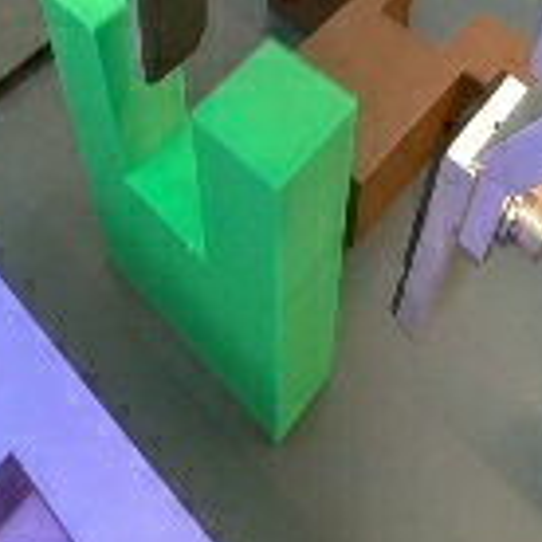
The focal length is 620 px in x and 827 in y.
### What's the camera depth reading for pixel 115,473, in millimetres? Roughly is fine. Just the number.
158

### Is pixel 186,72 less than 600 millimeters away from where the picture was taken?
Yes

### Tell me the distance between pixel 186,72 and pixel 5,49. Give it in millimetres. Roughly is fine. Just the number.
92

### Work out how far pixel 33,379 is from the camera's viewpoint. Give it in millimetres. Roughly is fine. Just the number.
171

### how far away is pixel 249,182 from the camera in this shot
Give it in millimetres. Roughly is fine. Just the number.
149

